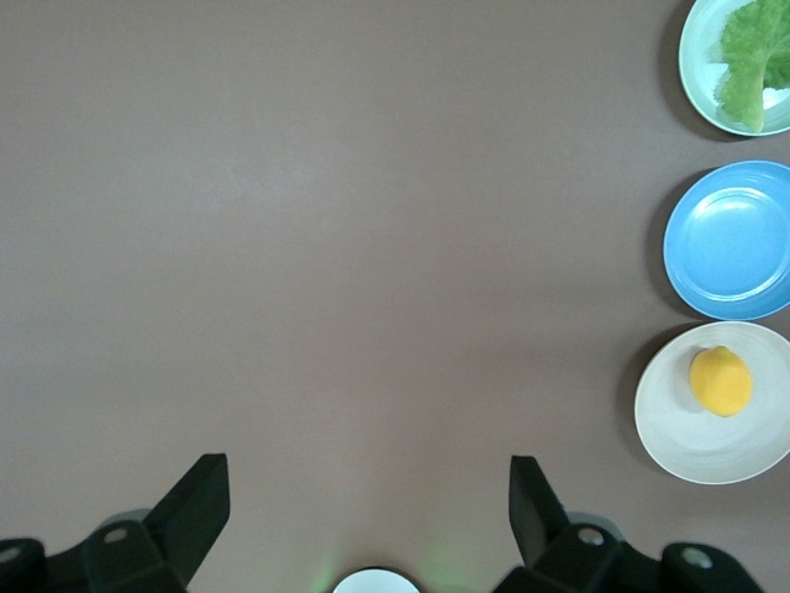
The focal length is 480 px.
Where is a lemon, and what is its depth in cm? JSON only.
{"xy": [720, 376], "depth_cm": 57.6}
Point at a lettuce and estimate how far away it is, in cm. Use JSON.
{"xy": [756, 36], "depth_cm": 55.6}
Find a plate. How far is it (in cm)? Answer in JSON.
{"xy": [704, 447], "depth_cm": 64.6}
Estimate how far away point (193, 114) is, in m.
0.607
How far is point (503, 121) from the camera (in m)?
0.597
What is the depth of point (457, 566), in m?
0.697
